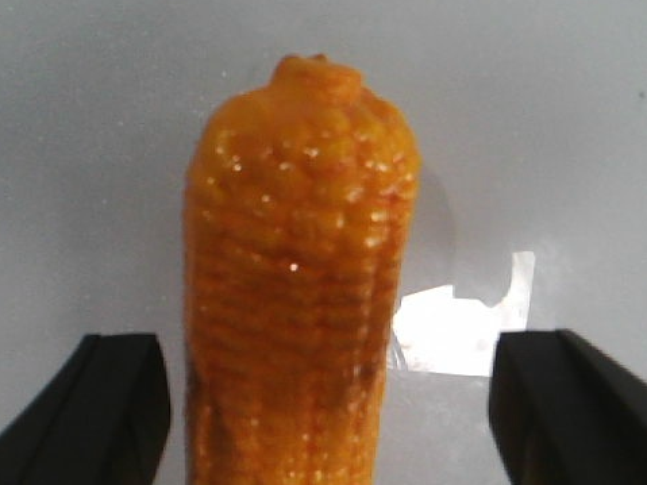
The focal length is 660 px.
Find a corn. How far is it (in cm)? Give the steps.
Pixel: (300, 189)
Opposite edges: (185, 299), (393, 299)
Span in pixels = 393 - 185 = 208 px
Actual span ~ 3.6 cm
Depth = focal length * actual span / span in pixels = 660 * 3.6 / 208 = 11.4 cm
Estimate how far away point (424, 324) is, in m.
0.158
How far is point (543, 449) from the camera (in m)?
0.090
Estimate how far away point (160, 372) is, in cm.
11.2
